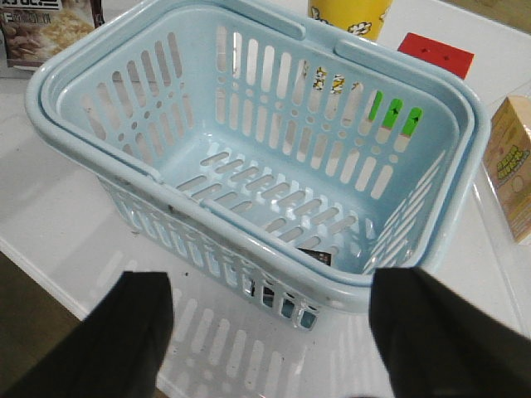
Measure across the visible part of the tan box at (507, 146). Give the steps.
True size ≈ 14.3 cm
Edges: (507, 98), (507, 220)
Apparent size = 220 - 98 = 122 px
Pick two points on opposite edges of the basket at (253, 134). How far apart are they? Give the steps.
True size ≈ 30.9 cm
Edges: (43, 67), (450, 230)
Apparent size = √((450 - 43)² + (230 - 67)²) = 438 px
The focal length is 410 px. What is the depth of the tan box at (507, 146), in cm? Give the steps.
Distance = focal length × true size / apparent size = 410 × 14.3 / 122 = 48.1 cm
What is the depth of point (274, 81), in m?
0.42
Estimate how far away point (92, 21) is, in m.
0.54
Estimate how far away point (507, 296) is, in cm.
42.9
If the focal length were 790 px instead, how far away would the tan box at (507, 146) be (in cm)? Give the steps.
Distance = focal length × true size / apparent size = 790 × 14.3 / 122 = 92.6 cm
